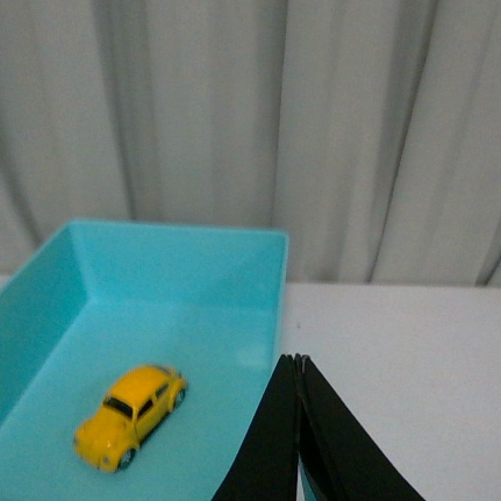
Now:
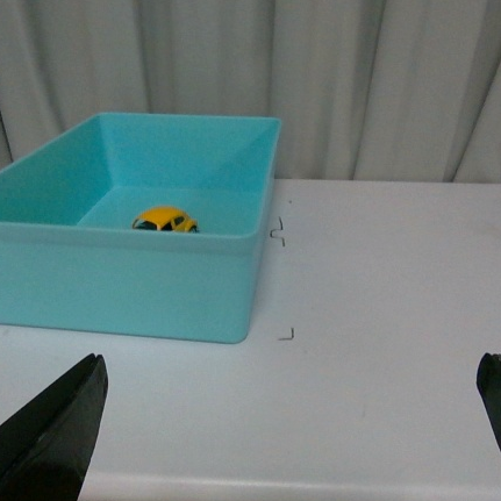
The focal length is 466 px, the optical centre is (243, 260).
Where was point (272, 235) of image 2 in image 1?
hidden
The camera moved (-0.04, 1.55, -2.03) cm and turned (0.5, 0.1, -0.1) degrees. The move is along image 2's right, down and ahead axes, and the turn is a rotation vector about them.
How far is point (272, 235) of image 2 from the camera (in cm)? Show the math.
Same point in image 1: hidden, so can't triangulate
Depth by eye ≈ 55.1 cm
